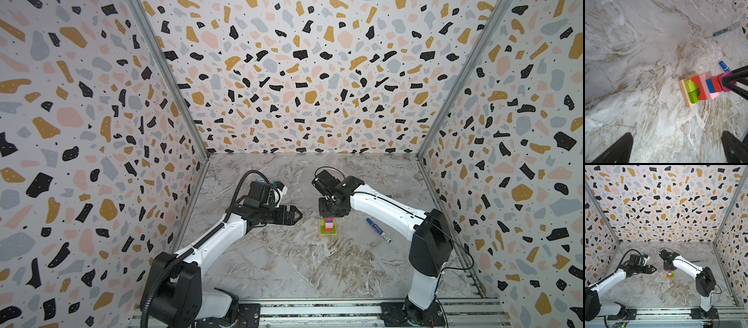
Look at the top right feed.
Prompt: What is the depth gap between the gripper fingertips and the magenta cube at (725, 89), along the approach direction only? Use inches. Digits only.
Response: 3.7

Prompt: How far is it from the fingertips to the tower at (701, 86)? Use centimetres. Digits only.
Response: 14.7

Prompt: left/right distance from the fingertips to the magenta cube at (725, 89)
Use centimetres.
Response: right: 9.3

